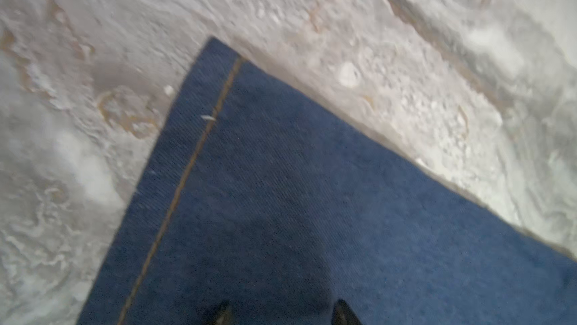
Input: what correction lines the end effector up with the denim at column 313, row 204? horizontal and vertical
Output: 1.6cm right and 3.5cm up
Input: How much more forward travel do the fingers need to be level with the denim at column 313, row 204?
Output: 2.6cm
